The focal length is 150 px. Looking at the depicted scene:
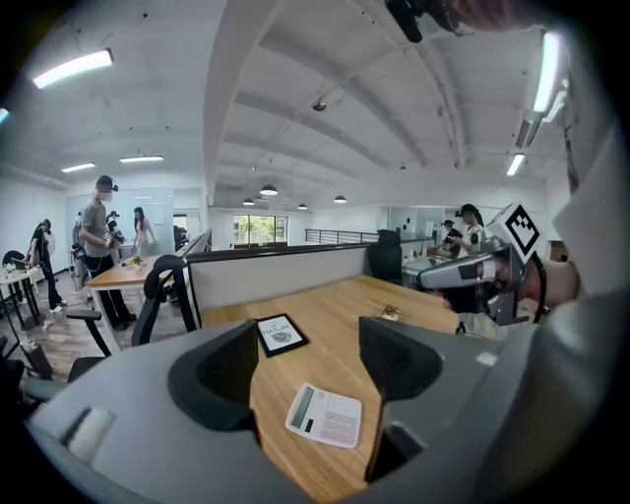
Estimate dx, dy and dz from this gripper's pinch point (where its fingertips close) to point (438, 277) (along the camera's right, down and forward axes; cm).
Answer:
(15.0, -1.9, 4.1)

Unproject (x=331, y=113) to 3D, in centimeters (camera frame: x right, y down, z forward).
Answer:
(45.5, -313.2, 268.2)

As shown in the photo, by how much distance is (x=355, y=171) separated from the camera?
604.9 centimetres

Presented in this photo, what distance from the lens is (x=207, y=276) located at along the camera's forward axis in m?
0.610

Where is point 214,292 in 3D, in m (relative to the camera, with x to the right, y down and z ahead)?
(-0.475, 0.210, 0.635)

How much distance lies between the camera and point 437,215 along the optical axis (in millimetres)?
4886

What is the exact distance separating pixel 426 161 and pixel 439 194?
1.289 meters

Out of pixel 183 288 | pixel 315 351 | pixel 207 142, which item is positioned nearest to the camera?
pixel 315 351

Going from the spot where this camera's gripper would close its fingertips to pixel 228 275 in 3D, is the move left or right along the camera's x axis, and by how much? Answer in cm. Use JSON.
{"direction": "left", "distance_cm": 41.4}

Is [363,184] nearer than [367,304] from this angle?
No

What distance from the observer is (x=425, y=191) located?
175.93 inches

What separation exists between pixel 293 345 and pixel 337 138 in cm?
468.7

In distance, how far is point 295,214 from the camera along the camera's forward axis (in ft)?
25.013

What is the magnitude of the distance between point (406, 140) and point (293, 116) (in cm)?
299.8

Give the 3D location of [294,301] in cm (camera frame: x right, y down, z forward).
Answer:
(-9.0, 28.1, 77.4)

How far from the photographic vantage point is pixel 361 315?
2.118 ft

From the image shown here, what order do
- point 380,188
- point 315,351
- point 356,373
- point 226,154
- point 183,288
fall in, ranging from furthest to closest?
1. point 380,188
2. point 226,154
3. point 183,288
4. point 315,351
5. point 356,373

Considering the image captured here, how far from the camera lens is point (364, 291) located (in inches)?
35.99

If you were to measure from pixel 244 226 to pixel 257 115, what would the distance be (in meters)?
5.309

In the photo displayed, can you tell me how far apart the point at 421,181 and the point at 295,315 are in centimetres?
635.1

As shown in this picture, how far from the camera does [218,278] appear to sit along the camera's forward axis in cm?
64.1

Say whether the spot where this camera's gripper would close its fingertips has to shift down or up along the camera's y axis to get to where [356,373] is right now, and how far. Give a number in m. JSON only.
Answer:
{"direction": "down", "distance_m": 0.300}

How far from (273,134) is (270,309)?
14.901 feet

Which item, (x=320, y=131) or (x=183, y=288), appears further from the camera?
(x=320, y=131)

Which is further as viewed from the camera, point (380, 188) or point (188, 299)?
point (380, 188)

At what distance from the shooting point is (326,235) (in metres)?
7.621

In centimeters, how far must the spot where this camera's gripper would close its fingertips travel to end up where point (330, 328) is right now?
52.4
